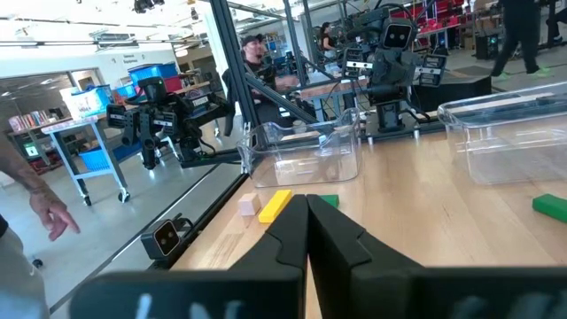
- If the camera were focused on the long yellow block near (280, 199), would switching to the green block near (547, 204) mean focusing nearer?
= yes
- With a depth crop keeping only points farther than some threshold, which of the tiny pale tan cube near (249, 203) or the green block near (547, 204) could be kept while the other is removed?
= the tiny pale tan cube
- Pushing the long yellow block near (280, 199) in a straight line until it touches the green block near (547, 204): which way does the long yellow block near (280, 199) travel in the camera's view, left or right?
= right
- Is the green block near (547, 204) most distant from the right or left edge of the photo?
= left
